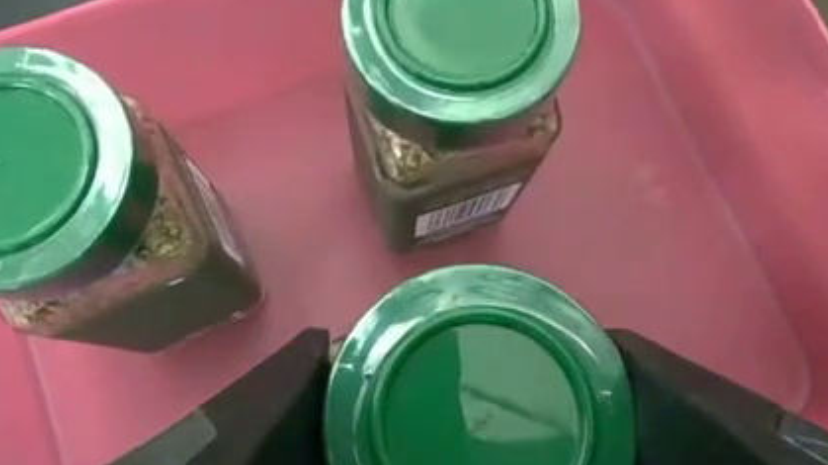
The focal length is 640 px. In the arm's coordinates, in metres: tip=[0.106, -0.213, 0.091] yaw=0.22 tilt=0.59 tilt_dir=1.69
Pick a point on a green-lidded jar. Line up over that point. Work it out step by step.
Green-lidded jar: at (477, 420)
Going straight down, the gripper lands at: (471, 355)
Offset right in the image ≈ -0.003 m
Offset up in the image ≈ -0.010 m
Image right, in the arm's axes = (cos(yaw), sin(yaw)) = (cos(0.22), sin(0.22)) = (0.976, 0.218)
Image up, in the arm's axes = (-sin(yaw), cos(yaw)) = (-0.218, 0.976)
Move = offset right × image right + offset up × image up = -0.003 × (0.976, 0.218) + (-0.010) × (-0.218, 0.976) = (-0.001, -0.010) m
New position = tip + move = (0.106, -0.213) + (-0.001, -0.010) = (0.105, -0.223) m
Length of the move = √((-0.001)² + (-0.010)²) = 0.010 m
Lined up before moving (within 0.02 m)? 0.010 < 0.02, so yes
